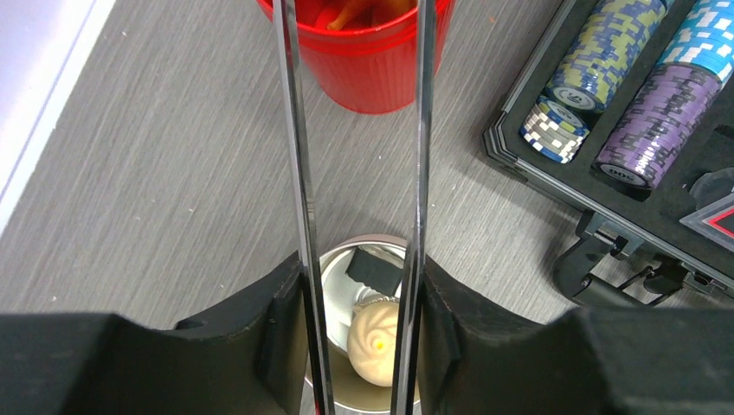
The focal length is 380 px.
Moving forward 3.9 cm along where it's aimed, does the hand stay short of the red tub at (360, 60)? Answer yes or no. Yes.
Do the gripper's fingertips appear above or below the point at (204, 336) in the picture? Above.
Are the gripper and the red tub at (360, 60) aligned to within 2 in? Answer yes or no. Yes.
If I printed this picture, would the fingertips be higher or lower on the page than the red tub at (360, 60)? Lower.
